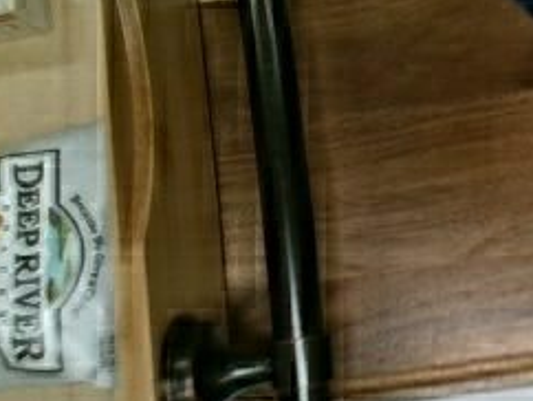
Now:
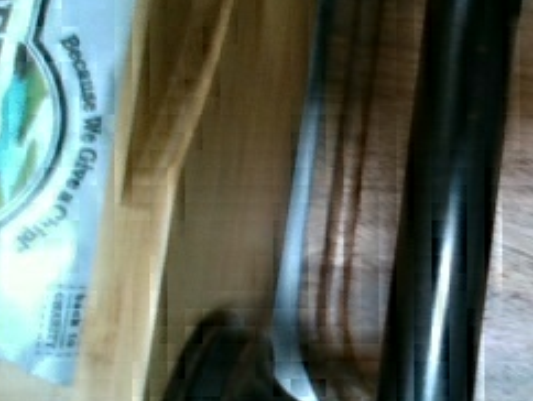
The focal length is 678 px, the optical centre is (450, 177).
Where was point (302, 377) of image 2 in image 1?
hidden
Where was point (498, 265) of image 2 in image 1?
hidden
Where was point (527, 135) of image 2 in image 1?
hidden
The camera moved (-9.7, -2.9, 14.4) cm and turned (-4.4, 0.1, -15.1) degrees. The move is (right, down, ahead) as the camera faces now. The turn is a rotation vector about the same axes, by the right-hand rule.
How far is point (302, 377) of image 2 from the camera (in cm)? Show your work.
Same point in image 1: hidden, so can't triangulate
Depth by eye: about 21.0 cm
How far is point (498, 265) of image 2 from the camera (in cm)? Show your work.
Same point in image 1: hidden, so can't triangulate
Depth by eye: about 21.2 cm
